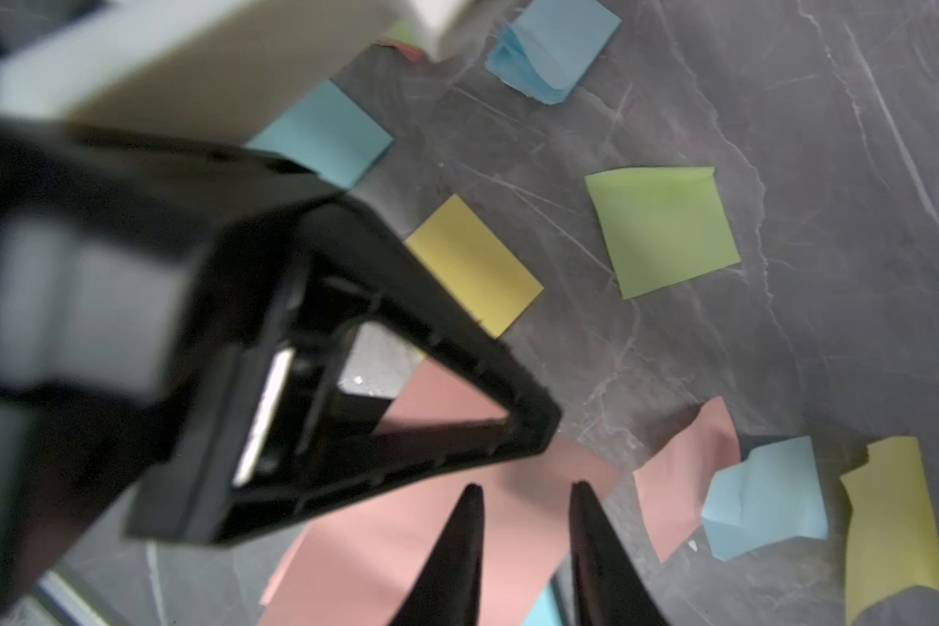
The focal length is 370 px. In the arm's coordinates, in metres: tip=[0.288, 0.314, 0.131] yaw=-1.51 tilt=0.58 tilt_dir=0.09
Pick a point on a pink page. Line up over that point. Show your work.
Pink page: at (672, 479)
Spot straight below the gripper: (519, 487)
Gap right in the image ≈ 0.079 m
Gap up in the image ≈ -0.027 m, after correcting for the viewing angle (in raw pixels, the point is above the landing spot)
Image right, in the arm's axes = (cos(yaw), sin(yaw)) = (cos(-1.51), sin(-1.51)) = (0.061, -0.998)
Image up, in the arm's axes = (-sin(yaw), cos(yaw)) = (0.998, 0.061)
Move = gap right · image right + gap up · image up = 0.079 · (0.061, -0.998) + (-0.027) · (0.998, 0.061) = (-0.022, -0.080) m
Target = tip + move = (0.288, 0.314) + (-0.022, -0.080) = (0.266, 0.234) m
Length of the move = √((-0.022)² + (-0.080)²) = 0.083 m
Already lined up (within 0.02 m)? 0.083 ≥ 0.02, so no
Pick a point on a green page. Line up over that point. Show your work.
Green page: at (661, 214)
Spot straight below the gripper: (519, 487)
Gap right in the image ≈ 0.081 m
Gap up in the image ≈ 0.109 m
Image right, in the arm's axes = (cos(yaw), sin(yaw)) = (cos(-1.51), sin(-1.51)) = (0.061, -0.998)
Image up, in the arm's axes = (-sin(yaw), cos(yaw)) = (0.998, 0.061)
Move = gap right · image right + gap up · image up = 0.081 · (0.061, -0.998) + 0.109 · (0.998, 0.061) = (0.114, -0.074) m
Target = tip + move = (0.288, 0.314) + (0.114, -0.074) = (0.402, 0.240) m
Length of the move = √(0.114² + (-0.074)²) = 0.136 m
Already lined up (within 0.02 m)? 0.136 ≥ 0.02, so no
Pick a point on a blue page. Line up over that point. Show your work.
Blue page: at (549, 44)
Spot straight below the gripper: (519, 487)
Gap right in the image ≈ 0.015 m
Gap up in the image ≈ 0.205 m
Image right, in the arm's axes = (cos(yaw), sin(yaw)) = (cos(-1.51), sin(-1.51)) = (0.061, -0.998)
Image up, in the arm's axes = (-sin(yaw), cos(yaw)) = (0.998, 0.061)
Move = gap right · image right + gap up · image up = 0.015 · (0.061, -0.998) + 0.205 · (0.998, 0.061) = (0.206, -0.002) m
Target = tip + move = (0.288, 0.314) + (0.206, -0.002) = (0.494, 0.312) m
Length of the move = √(0.206² + (-0.002)²) = 0.206 m
Already lined up (within 0.02 m)? 0.206 ≥ 0.02, so no
